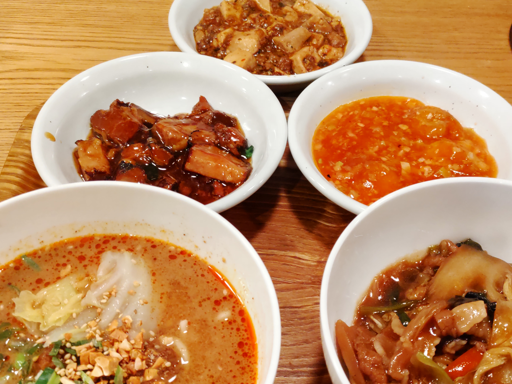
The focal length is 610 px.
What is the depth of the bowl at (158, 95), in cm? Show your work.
Edge pixels: (41, 107), (285, 145)
True span ≈ 16.0 cm
Apparent span = sqrt((285 - 41)^2 + (145 - 107)^2) = 247 px
Distance = focal length * true span / apparent span = 610 * 16.0 / 247 = 39.5 cm
